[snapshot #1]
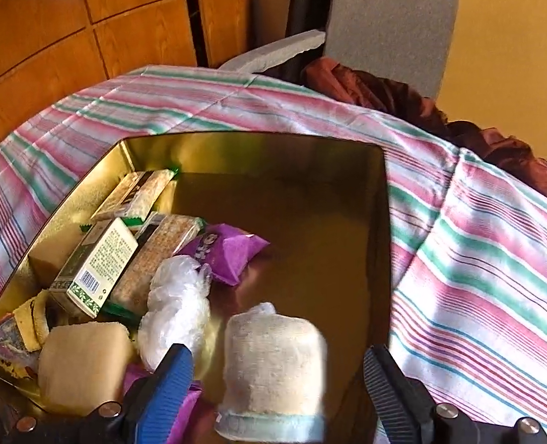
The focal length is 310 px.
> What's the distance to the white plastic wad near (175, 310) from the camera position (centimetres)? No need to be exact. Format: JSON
{"result_cm": 17}
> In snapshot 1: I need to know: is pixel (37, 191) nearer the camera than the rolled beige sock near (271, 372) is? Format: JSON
{"result": false}
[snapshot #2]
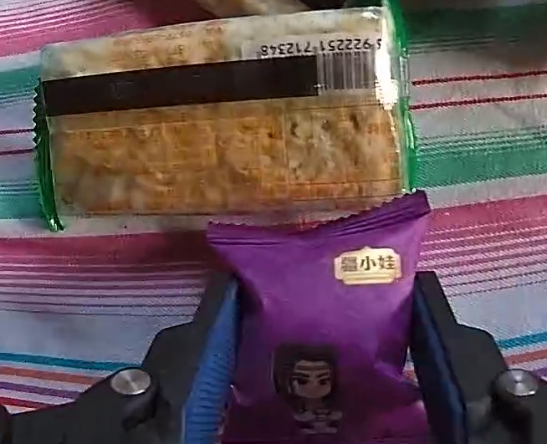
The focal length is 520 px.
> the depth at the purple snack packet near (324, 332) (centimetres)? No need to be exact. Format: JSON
{"result_cm": 10}
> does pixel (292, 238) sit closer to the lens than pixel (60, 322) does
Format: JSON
{"result": true}
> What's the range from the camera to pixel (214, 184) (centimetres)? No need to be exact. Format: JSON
{"result_cm": 13}
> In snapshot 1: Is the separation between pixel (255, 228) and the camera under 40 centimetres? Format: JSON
{"result": true}
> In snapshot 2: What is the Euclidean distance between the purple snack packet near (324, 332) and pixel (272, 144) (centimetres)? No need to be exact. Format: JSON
{"result_cm": 5}
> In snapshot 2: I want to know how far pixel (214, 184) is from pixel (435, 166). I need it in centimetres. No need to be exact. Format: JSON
{"result_cm": 6}
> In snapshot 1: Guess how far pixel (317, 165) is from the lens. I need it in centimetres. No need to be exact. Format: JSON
{"result_cm": 28}
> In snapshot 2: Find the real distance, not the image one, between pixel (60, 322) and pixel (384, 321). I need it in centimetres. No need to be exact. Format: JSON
{"result_cm": 10}
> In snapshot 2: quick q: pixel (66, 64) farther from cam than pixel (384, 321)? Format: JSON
{"result": true}
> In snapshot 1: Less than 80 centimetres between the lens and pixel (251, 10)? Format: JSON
{"result": false}
